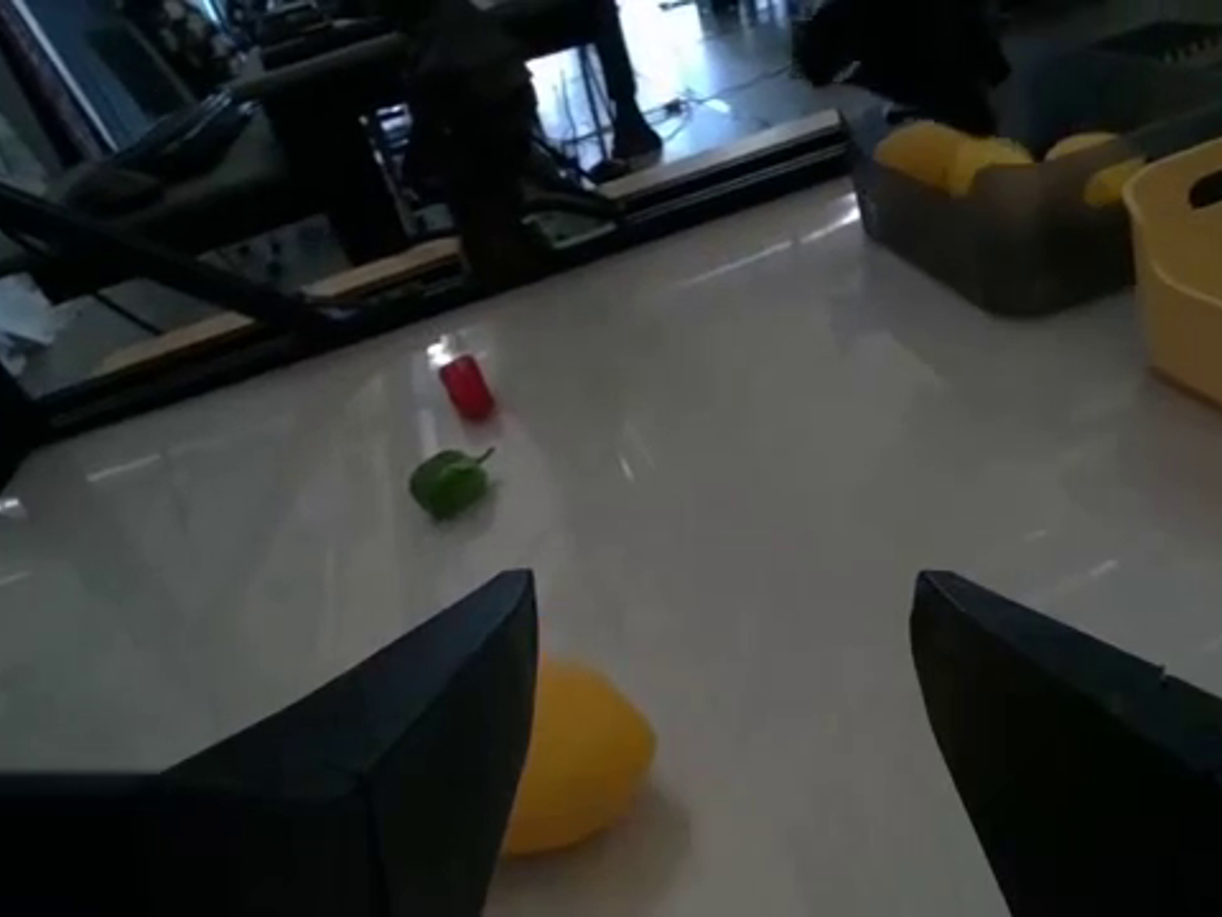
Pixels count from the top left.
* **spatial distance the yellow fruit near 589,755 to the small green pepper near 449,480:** 0.189 m.
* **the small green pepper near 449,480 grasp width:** 0.035 m.
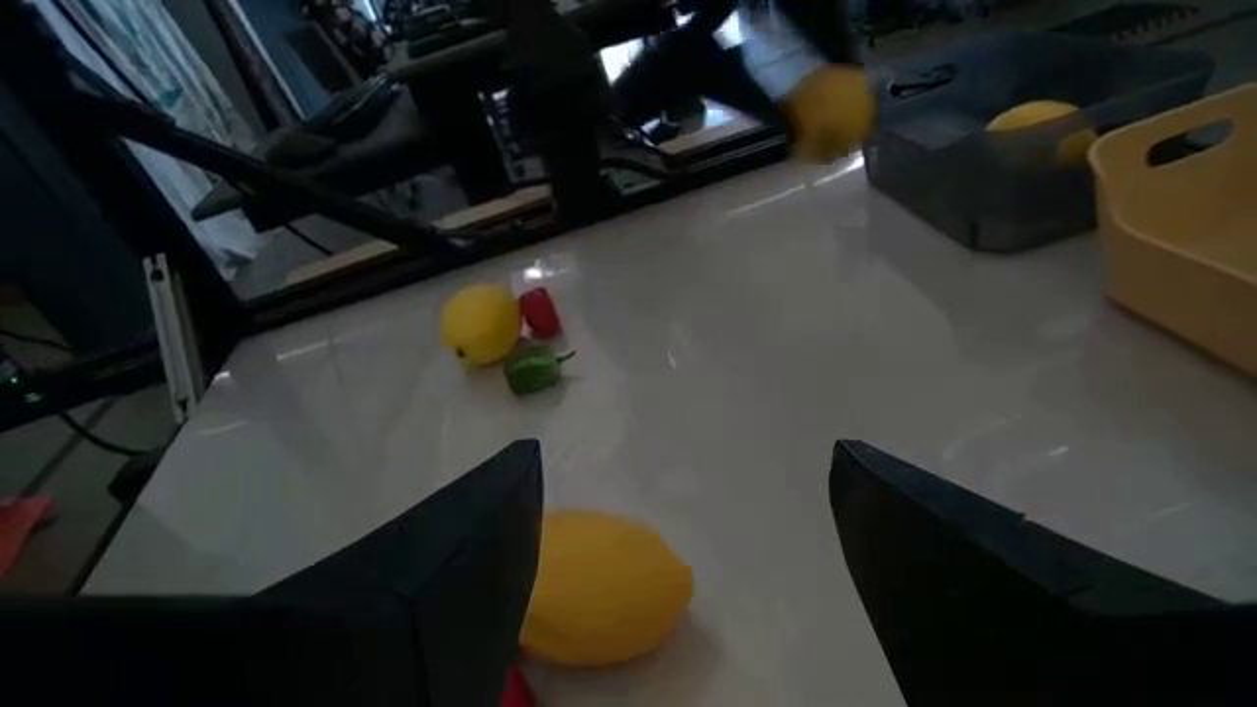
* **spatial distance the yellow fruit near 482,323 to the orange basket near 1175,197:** 0.395 m.
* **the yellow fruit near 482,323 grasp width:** 0.053 m.
